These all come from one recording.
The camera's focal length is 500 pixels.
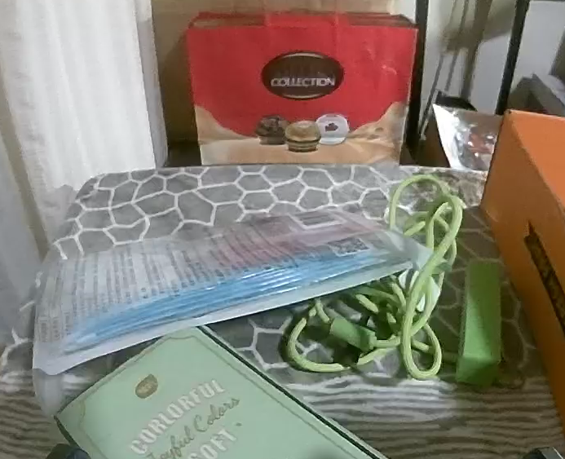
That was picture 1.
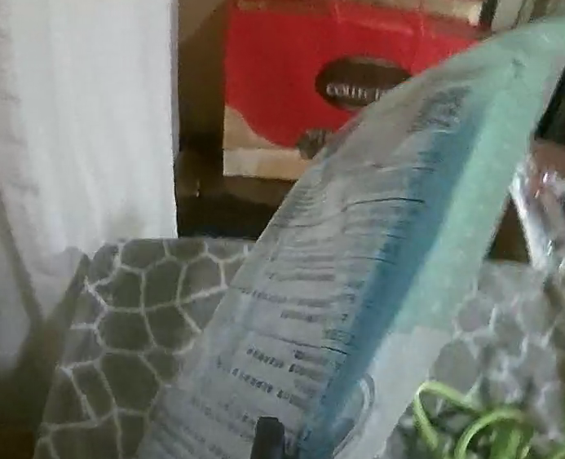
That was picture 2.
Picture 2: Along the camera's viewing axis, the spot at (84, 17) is 32.4 cm out.
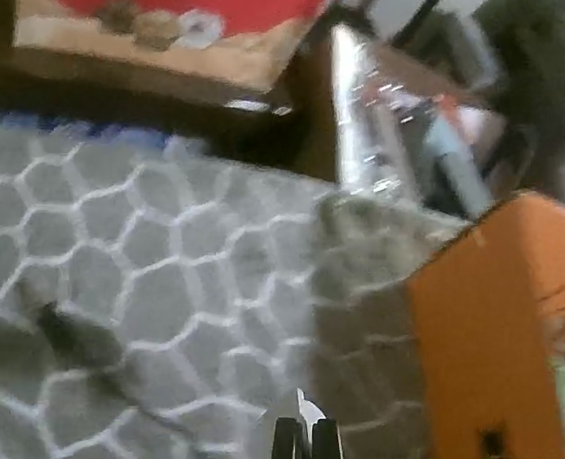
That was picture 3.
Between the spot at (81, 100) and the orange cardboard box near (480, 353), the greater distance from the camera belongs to the spot at (81, 100).
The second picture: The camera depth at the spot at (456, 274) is 10.2 cm.
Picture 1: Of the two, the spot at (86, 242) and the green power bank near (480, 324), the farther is the spot at (86, 242).
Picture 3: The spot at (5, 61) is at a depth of 49.2 cm.
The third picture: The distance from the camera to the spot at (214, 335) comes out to 22.2 cm.
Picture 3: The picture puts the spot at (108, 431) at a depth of 18.0 cm.
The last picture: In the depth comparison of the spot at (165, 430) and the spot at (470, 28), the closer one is the spot at (165, 430).
